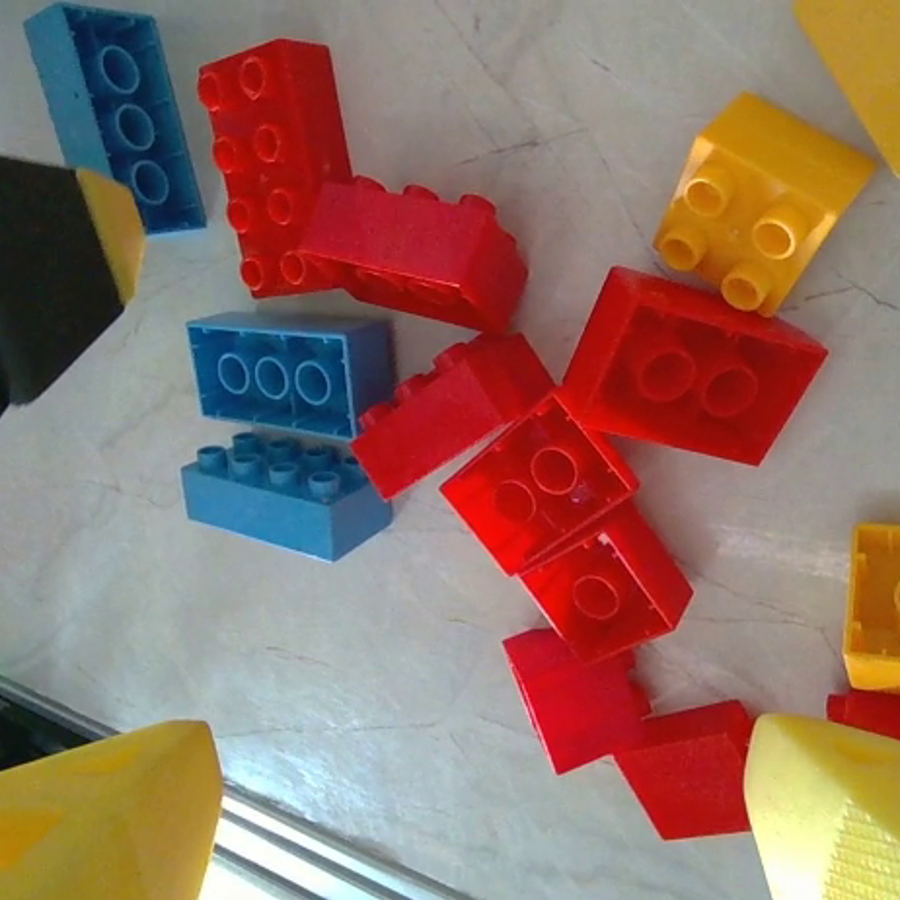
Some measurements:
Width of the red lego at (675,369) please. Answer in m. Approximately 0.033 metres.
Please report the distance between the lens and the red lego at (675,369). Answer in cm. Approximately 16.9 centimetres.
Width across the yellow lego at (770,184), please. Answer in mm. Approximately 31 millimetres.
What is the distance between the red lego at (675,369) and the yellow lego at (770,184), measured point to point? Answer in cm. Approximately 4.2 centimetres.
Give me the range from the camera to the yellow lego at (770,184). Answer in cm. Approximately 14.6 centimetres.
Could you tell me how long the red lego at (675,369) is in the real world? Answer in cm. Approximately 5.1 centimetres.
